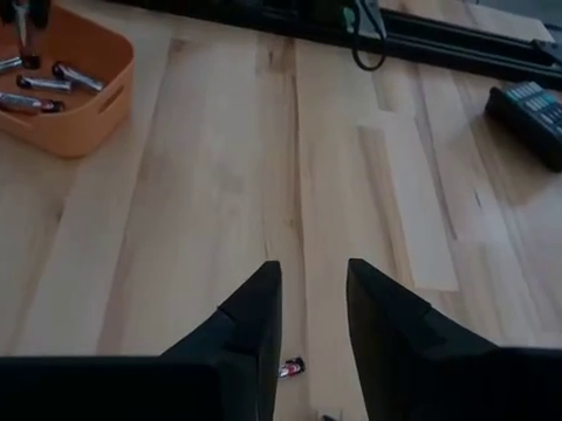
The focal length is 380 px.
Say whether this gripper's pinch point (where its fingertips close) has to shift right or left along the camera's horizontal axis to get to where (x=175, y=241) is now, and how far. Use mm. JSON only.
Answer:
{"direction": "left", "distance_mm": 88}

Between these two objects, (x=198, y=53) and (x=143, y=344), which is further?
(x=198, y=53)

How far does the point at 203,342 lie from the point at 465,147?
429mm

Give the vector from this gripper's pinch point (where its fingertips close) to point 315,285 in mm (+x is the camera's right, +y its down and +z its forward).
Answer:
(19, 39, 185)

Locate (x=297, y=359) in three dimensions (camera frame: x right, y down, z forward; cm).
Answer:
(1.1, 10.0, 25.7)

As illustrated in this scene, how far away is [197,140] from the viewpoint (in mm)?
342

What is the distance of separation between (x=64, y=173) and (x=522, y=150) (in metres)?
0.474

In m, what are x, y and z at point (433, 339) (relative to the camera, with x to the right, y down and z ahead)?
(0.025, 0.021, 0.063)

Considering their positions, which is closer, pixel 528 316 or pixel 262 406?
pixel 262 406

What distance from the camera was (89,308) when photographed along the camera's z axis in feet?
0.812

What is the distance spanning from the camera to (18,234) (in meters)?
0.261

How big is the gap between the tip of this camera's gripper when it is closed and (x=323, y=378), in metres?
0.179

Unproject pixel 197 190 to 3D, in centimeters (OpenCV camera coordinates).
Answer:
(-7.0, -1.7, 31.5)

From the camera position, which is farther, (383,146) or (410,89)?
(410,89)

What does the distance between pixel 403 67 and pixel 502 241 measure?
0.796 ft

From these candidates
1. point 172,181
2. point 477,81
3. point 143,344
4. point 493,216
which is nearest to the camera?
point 143,344

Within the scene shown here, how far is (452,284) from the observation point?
324mm

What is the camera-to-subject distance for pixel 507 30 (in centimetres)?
59.3

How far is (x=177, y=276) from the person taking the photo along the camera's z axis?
27.3 cm

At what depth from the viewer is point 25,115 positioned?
1.016 feet

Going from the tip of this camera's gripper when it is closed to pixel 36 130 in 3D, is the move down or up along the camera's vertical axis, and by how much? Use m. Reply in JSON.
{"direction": "up", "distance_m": 0.076}

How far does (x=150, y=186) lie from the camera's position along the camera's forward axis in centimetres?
30.7

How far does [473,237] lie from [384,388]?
1.060ft

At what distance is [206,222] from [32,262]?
0.405 feet

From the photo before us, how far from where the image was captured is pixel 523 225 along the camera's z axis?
0.381m

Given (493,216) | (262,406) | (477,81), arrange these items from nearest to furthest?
(262,406), (493,216), (477,81)

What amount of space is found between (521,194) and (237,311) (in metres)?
0.422
